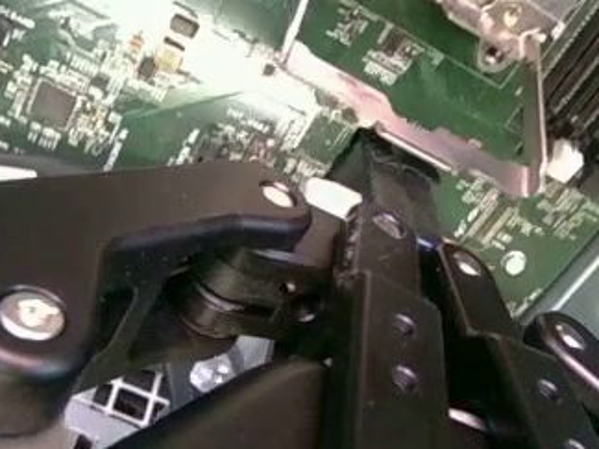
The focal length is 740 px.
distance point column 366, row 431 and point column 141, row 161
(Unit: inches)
around 6.4 inches
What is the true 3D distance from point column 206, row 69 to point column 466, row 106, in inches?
around 2.9 inches
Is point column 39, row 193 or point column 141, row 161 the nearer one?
point column 39, row 193
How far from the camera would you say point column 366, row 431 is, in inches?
around 2.8 inches
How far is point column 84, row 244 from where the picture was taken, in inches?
around 3.3 inches
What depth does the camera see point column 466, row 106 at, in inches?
around 8.1 inches
